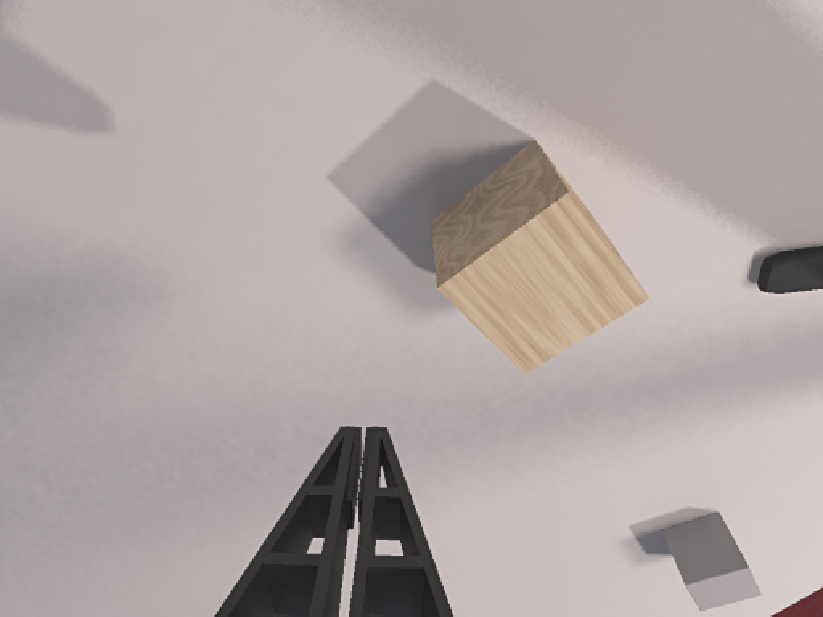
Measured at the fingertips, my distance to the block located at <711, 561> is 264 millimeters.
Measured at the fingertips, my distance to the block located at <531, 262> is 73 millimeters.
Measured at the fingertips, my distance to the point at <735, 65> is 163 millimeters.
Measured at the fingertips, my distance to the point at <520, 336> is 74 millimeters.
